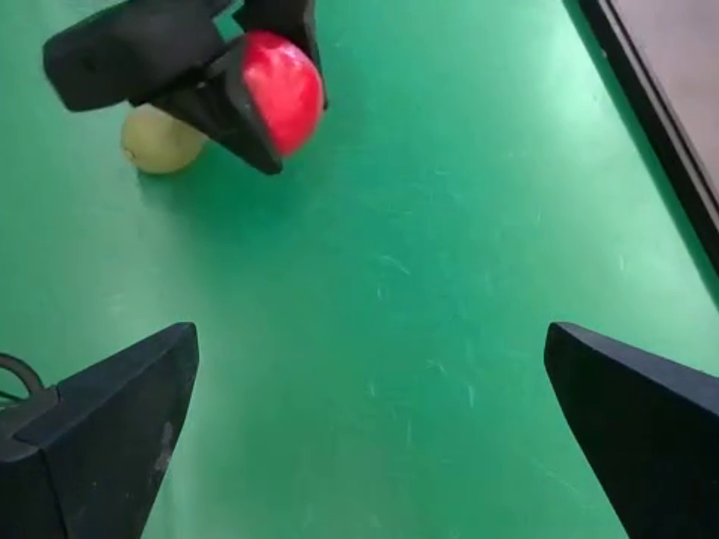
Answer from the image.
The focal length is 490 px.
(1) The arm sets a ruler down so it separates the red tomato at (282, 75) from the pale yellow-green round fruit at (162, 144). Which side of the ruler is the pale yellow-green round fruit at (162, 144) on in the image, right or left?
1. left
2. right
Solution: 1.
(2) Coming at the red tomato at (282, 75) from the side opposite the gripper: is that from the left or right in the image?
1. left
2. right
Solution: 1.
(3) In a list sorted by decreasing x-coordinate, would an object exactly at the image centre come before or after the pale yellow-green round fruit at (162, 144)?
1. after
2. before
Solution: 2.
